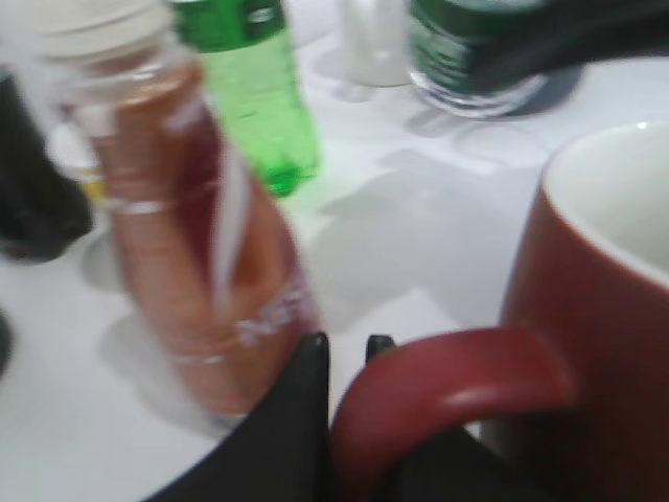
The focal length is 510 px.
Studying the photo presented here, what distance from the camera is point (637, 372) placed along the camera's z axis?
6.3 centimetres

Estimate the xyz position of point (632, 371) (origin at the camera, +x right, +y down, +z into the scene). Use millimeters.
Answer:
(37, 17, 64)

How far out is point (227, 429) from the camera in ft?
0.61

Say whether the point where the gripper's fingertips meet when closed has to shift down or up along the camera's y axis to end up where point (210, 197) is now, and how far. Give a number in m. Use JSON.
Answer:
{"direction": "up", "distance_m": 0.045}

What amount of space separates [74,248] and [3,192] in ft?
0.16

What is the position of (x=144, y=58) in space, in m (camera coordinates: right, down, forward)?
(-0.042, -0.039, 0.116)

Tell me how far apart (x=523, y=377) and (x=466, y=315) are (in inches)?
6.12

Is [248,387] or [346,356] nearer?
[248,387]

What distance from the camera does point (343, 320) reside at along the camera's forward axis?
0.23m

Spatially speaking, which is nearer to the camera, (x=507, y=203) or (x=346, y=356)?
(x=346, y=356)

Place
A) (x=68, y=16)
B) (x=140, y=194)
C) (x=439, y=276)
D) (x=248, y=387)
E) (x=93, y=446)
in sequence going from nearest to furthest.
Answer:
(x=68, y=16), (x=140, y=194), (x=248, y=387), (x=93, y=446), (x=439, y=276)

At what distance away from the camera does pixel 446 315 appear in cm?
22.2

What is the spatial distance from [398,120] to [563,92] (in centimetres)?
10.7

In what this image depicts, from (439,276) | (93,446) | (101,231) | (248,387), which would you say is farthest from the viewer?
(101,231)

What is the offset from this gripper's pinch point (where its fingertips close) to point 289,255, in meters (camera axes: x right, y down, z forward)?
(-0.017, -0.028, 0.041)

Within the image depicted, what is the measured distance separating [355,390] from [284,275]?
0.08m

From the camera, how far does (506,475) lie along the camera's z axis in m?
0.07

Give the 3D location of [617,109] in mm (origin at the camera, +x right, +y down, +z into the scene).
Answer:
(179, -78, 328)

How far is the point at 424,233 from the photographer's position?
0.27 metres

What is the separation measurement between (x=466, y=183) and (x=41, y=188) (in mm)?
237

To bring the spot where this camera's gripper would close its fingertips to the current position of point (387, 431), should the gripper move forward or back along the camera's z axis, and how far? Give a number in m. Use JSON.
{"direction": "back", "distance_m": 0.049}

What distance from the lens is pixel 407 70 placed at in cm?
39.8

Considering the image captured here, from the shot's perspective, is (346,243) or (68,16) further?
(346,243)

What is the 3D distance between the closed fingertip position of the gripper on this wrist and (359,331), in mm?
104

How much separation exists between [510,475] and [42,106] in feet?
1.33

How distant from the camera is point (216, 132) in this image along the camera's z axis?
13.6 centimetres

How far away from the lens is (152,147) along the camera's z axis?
0.12m
